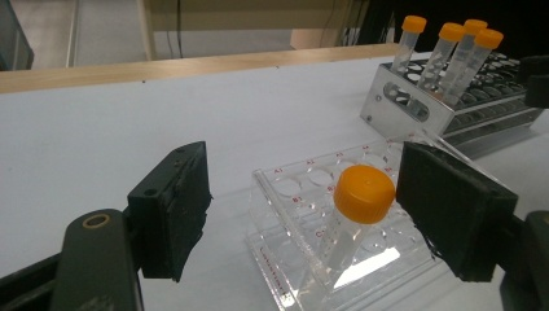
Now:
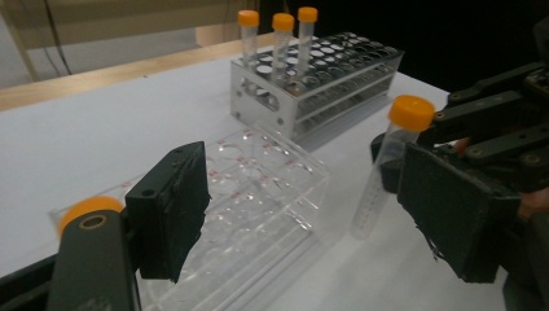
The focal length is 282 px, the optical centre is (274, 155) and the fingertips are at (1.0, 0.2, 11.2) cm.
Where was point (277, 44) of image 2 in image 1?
[437, 54]
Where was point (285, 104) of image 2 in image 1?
[437, 116]
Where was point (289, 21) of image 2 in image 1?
[460, 31]
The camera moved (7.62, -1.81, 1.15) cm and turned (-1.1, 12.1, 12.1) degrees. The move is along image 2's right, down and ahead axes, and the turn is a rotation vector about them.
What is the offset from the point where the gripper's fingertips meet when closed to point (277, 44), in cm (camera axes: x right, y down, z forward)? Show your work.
Same point in image 1: (437, 54)
Lens distortion: small
Corrected for the turn = (437, 54) rotated by (1.1, -12.1, -12.1) degrees = (344, 33)
Parallax in x = 344 - 277 = 67 px
Pixels from centre = 344 - 274 = 70 px
Depth = (focal length * move right - pixels from centre * move ahead) / parallax = (282 * 7.62 - 70 * 1.15) / 67 = (2148.84 - 80.5) / 67 = 2068.34 / 67 = 30.9 cm
Right of the camera = (x - centre x) * depth / focal length = (277 - 274) * 30.9 / 282 = 0.3 cm
Down from the camera = (y - centre y) * depth / focal length = (44 - 155) * 30.9 / 282 = -12.2 cm
From the fingertips = (right, down, depth) - fingertips = (0.3, -12.2, 30.9) - (1.0, 0.2, 11.2) = (-0.7, -12.4, 19.7) cm
Between the fingers? no
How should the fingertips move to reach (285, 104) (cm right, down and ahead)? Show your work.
Same point in image 1: (437, 116)
Lens distortion: small
Corrected for the turn = (437, 116) rotated by (1.1, -12.1, -12.1) degrees = (355, 90)
Parallax in x = 355 - 285 = 70 px
Pixels from centre = 355 - 274 = 81 px
Depth = (focal length * move right - pixels from centre * move ahead) / parallax = (282 * 7.62 - 81 * 1.15) / 70 = (2148.84 - 93.15) / 70 = 2055.69 / 70 = 29.4 cm
Right of the camera = (x - centre x) * depth / focal length = (285 - 274) * 29.4 / 282 = 1.1 cm
Down from the camera = (y - centre y) * depth / focal length = (104 - 155) * 29.4 / 282 = -5.3 cm
From the fingertips = (right, down, depth) - fingertips = (1.1, -5.3, 29.4) - (1.0, 0.2, 11.2) = (0.1, -5.5, 18.2) cm
Between the fingers? no
